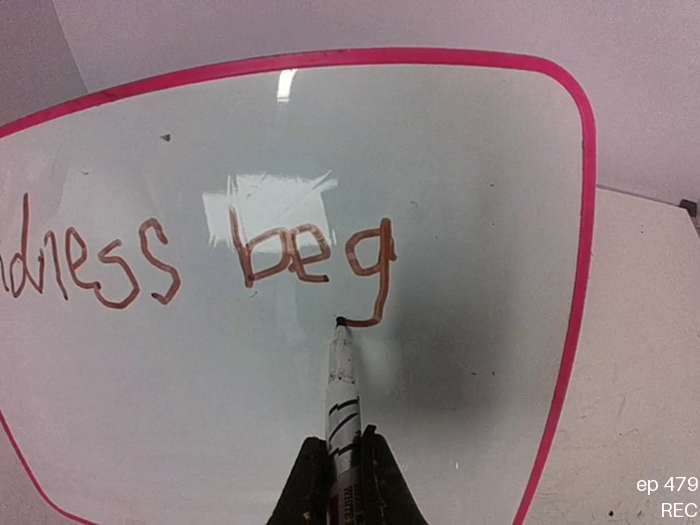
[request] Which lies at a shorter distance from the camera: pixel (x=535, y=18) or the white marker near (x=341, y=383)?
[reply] the white marker near (x=341, y=383)
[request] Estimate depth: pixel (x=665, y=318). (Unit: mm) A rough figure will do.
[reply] 289 millimetres
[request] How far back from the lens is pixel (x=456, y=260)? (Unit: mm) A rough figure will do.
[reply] 129 millimetres
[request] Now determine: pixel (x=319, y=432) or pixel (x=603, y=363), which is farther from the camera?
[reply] pixel (x=603, y=363)
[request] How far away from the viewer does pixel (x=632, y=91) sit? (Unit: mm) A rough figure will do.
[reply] 344 millimetres
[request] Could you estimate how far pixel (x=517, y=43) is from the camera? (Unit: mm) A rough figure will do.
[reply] 369 millimetres
